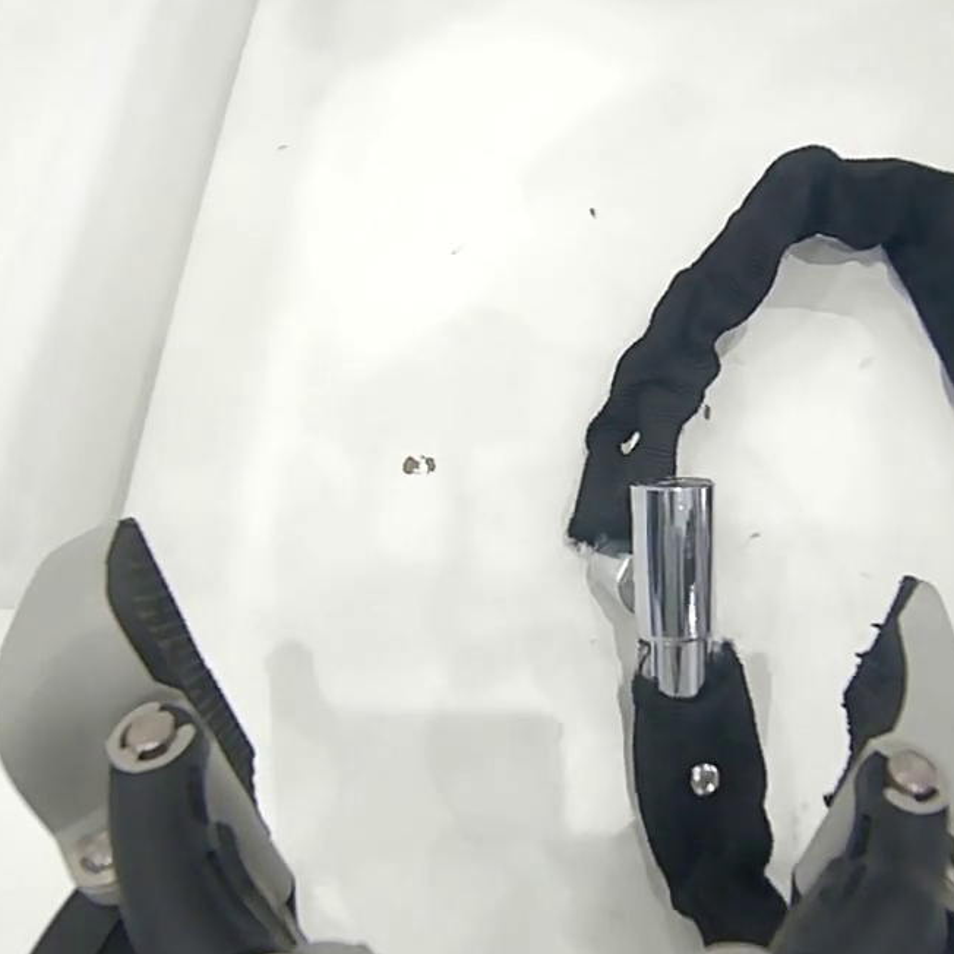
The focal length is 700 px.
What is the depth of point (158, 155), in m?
0.210
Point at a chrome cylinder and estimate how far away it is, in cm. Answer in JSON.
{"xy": [670, 517], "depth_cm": 14.9}
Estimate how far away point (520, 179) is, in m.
0.235
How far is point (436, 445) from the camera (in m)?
0.204
